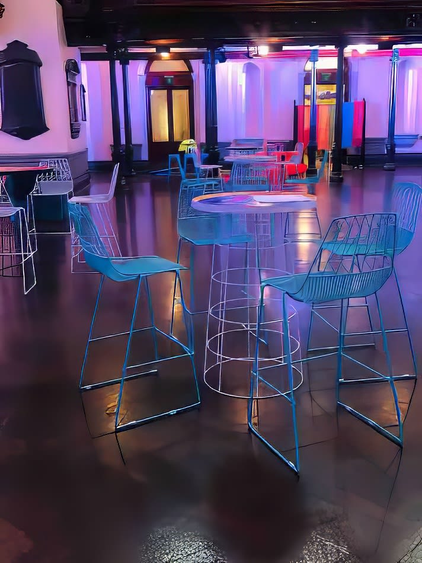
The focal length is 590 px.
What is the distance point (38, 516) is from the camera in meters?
2.01

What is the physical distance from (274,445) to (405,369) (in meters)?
1.04

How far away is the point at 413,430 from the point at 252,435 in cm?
68

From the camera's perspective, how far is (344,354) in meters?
2.99

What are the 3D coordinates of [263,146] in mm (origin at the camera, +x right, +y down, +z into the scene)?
(1010, -2596, 11406)

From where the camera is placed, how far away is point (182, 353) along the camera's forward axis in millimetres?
3379

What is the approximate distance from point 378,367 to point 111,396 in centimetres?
141

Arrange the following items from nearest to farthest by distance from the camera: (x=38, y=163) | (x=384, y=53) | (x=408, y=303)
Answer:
(x=408, y=303) → (x=38, y=163) → (x=384, y=53)

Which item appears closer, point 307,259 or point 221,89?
point 307,259

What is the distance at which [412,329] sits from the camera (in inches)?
144

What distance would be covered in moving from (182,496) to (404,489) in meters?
0.79

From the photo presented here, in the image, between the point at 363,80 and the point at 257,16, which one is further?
the point at 363,80

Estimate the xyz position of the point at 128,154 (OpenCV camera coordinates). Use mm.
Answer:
(-1936, -2962, 13867)

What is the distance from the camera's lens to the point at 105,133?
1672 cm

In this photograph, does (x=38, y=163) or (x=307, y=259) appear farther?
(x=38, y=163)

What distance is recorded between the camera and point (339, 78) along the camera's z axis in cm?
1174

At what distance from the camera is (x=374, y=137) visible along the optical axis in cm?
1658

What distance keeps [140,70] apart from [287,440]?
50.9ft

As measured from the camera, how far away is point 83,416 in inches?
107

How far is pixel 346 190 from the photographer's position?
10.8 meters

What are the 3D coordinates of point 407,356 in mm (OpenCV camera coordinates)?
(1090, 416, 3285)

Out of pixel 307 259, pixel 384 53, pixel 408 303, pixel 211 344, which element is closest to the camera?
pixel 211 344

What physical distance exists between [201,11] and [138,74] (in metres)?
5.85
